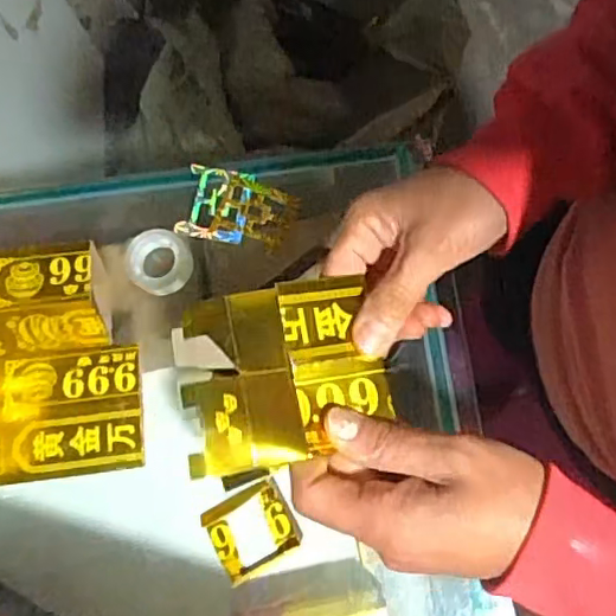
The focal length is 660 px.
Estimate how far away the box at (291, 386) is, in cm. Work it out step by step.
Endpoints: (184, 407), (385, 362)
True span ≈ 9.5 cm
Span in pixels = √((385 - 184)² + (407 - 362)²) = 206 px
Distance from the camera = focal length · true span / span in pixels = 660 · 9.5 / 206 = 30.4 cm
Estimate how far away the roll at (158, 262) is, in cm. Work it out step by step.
Endpoints: (123, 262), (194, 262)
True span ≈ 4.9 cm
Span in pixels = 194 - 123 = 71 px
Distance from the camera = focal length · true span / span in pixels = 660 · 4.9 / 71 = 45.5 cm
